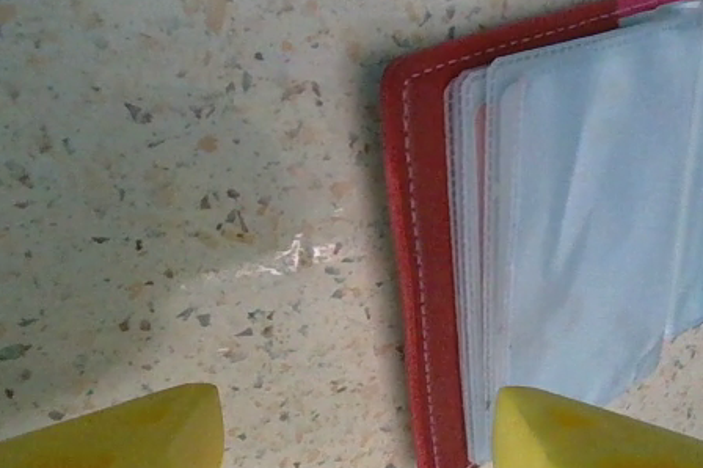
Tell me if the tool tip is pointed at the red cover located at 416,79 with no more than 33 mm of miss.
no

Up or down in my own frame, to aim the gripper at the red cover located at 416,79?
up

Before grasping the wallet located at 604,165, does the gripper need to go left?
no

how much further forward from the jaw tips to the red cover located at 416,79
~3.2 cm

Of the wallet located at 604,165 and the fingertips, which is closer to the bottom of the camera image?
the fingertips

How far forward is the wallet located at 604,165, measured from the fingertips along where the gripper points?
~5.0 cm

